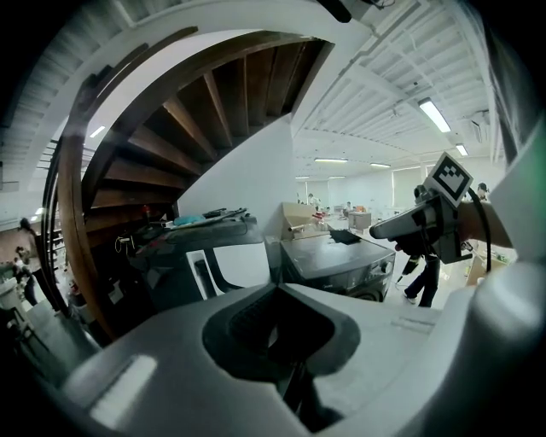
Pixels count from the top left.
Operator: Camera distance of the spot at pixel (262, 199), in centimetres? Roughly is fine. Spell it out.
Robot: One hundred eighty-one centimetres
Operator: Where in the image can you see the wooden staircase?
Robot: (171, 128)
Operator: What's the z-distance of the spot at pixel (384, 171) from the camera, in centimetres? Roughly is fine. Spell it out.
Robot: Four hundred fifty-one centimetres
